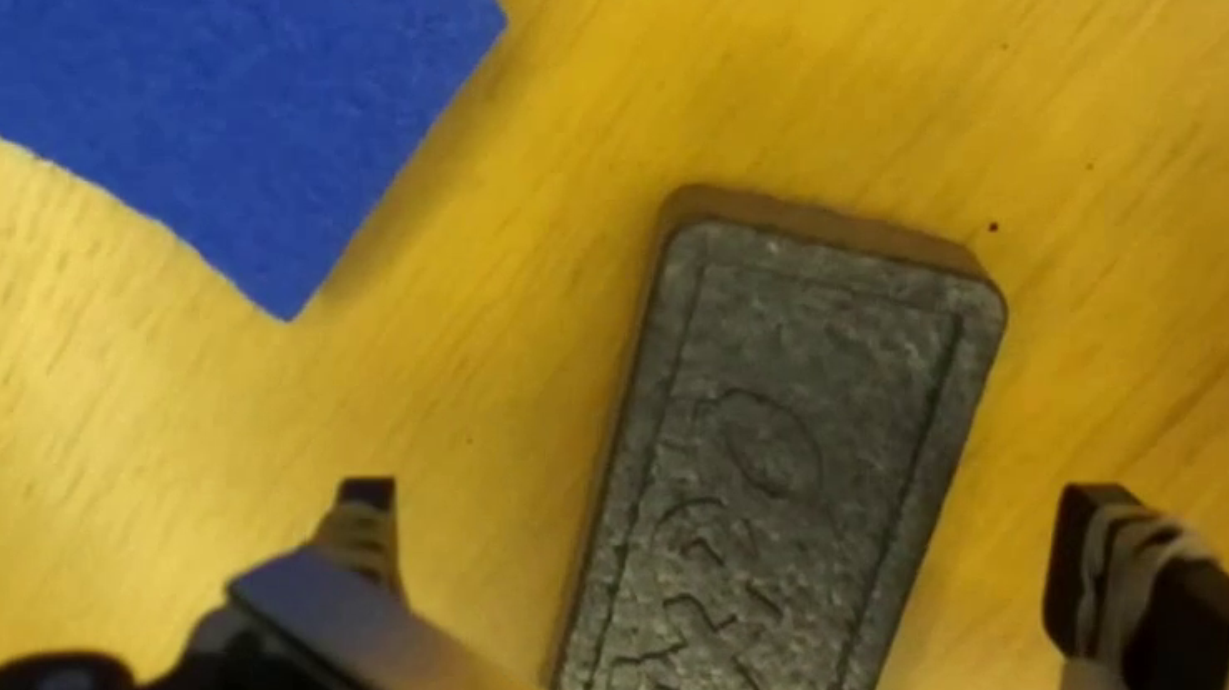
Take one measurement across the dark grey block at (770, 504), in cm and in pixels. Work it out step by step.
True span ≈ 5.0 cm
Opposite edges: (609, 448), (921, 557)
Apparent span = sqrt((921 - 609)^2 + (557 - 448)^2) = 330 px
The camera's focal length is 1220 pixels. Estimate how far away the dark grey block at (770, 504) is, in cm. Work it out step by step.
Depth = focal length * true span / apparent span = 1220 * 5.0 / 330 = 18.5 cm
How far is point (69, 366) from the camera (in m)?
0.23
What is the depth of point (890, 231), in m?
0.19
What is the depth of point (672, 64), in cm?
19.8
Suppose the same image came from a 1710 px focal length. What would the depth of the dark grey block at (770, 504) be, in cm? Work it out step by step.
Depth = focal length * true span / apparent span = 1710 * 5.0 / 330 = 25.9 cm
